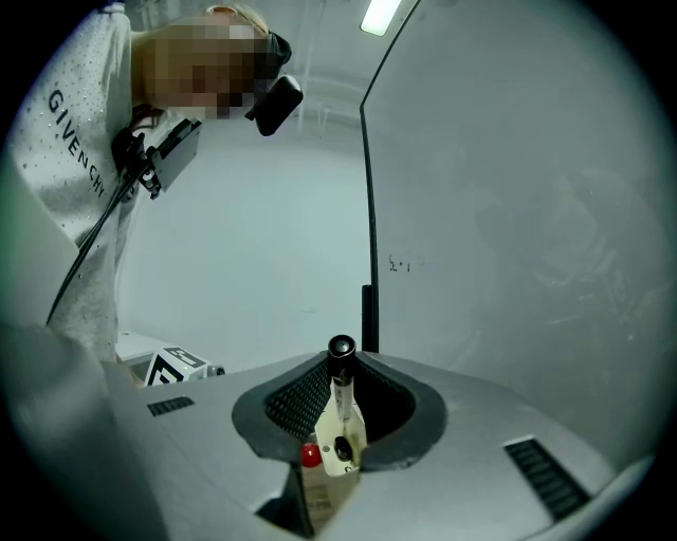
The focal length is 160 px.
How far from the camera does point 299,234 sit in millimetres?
733

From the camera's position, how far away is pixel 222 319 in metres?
0.61

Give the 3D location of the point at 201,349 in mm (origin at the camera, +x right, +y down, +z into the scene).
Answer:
(-670, 382, 566)

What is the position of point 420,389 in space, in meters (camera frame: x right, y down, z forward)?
(0.033, 0.051, 0.054)

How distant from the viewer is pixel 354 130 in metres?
0.85

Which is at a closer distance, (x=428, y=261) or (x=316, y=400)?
(x=316, y=400)

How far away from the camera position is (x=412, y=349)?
0.593 ft

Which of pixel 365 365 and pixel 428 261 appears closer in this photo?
pixel 365 365

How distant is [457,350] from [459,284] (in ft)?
0.20

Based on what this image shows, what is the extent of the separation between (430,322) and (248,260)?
73.2 cm

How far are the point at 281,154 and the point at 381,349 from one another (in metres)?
0.97

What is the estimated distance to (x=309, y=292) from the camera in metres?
0.73

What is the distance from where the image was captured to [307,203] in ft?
2.46

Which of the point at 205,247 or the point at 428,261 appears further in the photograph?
the point at 205,247

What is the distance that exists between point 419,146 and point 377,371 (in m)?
0.25

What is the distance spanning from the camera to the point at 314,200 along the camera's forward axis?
0.76m

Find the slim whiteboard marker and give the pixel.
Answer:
(343, 393)

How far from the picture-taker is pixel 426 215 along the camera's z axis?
16.8 cm
